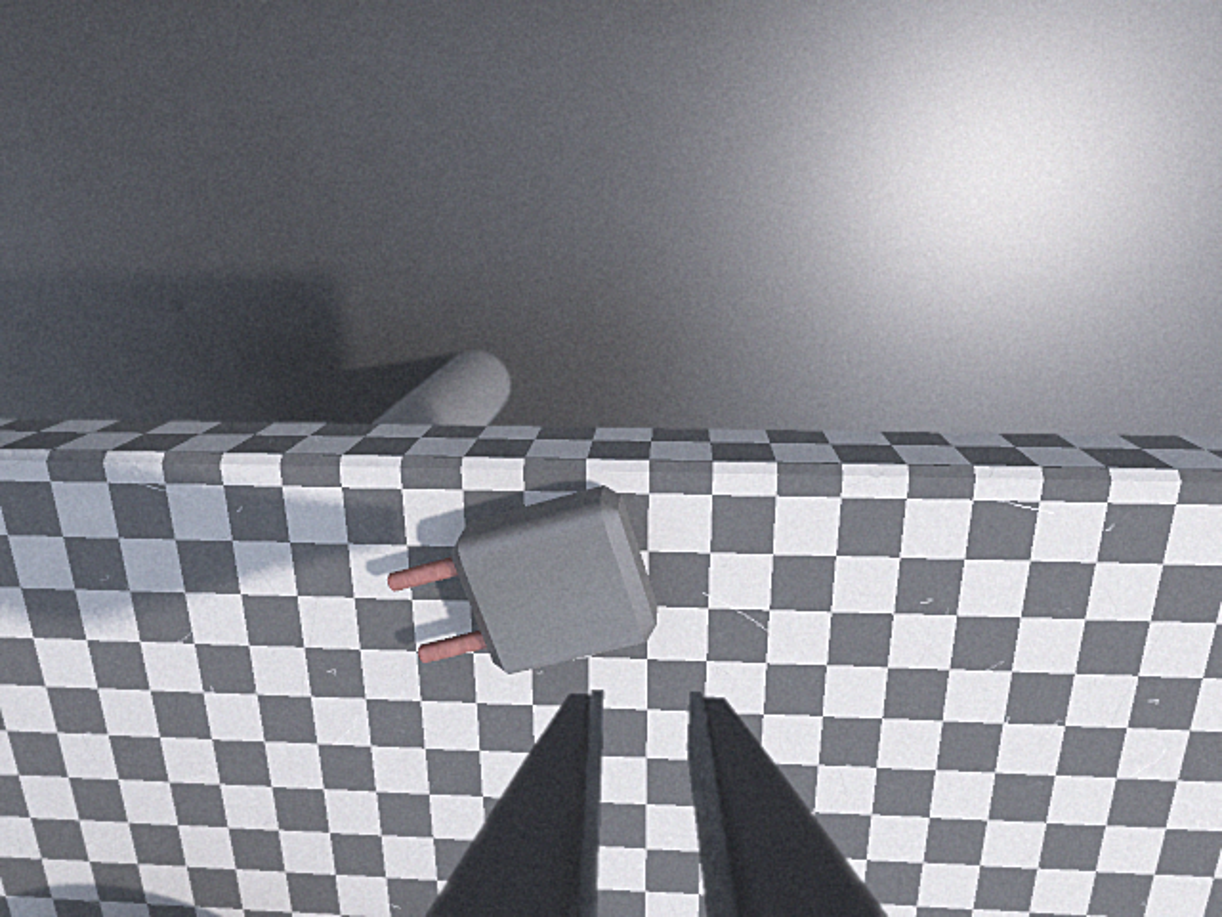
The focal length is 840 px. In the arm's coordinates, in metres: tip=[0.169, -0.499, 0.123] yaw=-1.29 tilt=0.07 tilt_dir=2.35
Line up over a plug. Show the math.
Plug: at (547, 583)
Going straight down, the gripper lands at: (657, 507)
Gap right in the image ≈ -0.022 m
Gap up in the image ≈ -0.012 m
Image right, in the arm's axes = (cos(yaw), sin(yaw)) = (cos(-1.29), sin(-1.29)) = (0.277, -0.961)
Image up, in the arm's axes = (-sin(yaw), cos(yaw)) = (0.961, 0.277)
Move = gap right * image right + gap up * image up = -0.022 * (0.277, -0.961) + (-0.012) * (0.961, 0.277) = (-0.018, 0.018) m
Goal = tip + move = (0.169, -0.499) + (-0.018, 0.018) = (0.151, -0.481) m
Distance to move = sqrt((-0.018)^2 + 0.018^2) = 0.025 m
Lined up already (within 0.02 m)? 0.025 >= 0.02, so no
